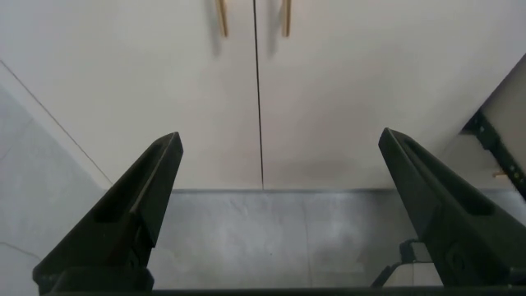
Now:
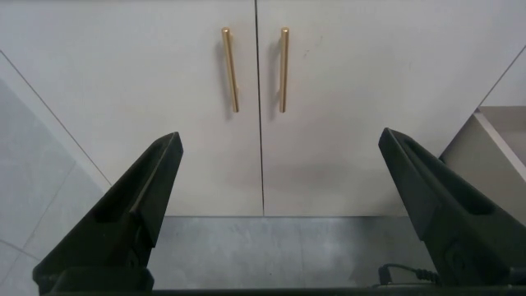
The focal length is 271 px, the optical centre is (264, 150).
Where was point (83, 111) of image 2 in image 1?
[29, 40]
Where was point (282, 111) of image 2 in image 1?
[285, 37]
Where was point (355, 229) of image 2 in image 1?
[366, 205]
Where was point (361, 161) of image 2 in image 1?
[379, 116]
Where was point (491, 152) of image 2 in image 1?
out of view
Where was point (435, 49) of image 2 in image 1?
out of view
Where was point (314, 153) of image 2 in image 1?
[323, 105]
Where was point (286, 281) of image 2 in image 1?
[289, 262]
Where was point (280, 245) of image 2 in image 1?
[282, 222]
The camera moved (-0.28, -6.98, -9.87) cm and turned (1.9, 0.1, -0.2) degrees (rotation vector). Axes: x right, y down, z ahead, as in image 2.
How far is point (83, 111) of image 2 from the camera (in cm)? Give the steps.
Same point in image 1: (29, 40)
Lens distortion: small
Corrected for the turn = (29, 40) rotated by (-1.9, -0.1, 0.2) degrees = (32, 49)
Disparity in y = 49 − 111 = -62 px
Pixels from centre = 49 − 150 = -101 px
Depth = (focal length × move down − pixels from centre × move ahead) ÷ disparity = (271 × (-6.98) − (-101) × (-9.87)) ÷ (-62) = (-1891.58 − 996.87) ÷ (-62) = -2888.45 ÷ (-62) = 46.6 cm
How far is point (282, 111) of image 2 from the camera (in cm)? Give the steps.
Same point in image 1: (285, 37)
Lens distortion: small
Corrected for the turn = (285, 37) rotated by (-1.9, -0.1, 0.2) degrees = (285, 47)
Disparity in y = 47 − 111 = -64 px
Pixels from centre = 47 − 150 = -103 px
Depth = (focal length × move down − pixels from centre × move ahead) ÷ disparity = (271 × (-6.98) − (-103) × (-9.87)) ÷ (-64) = (-1891.58 − 1016.61) ÷ (-64) = -2908.19 ÷ (-64) = 45.4 cm
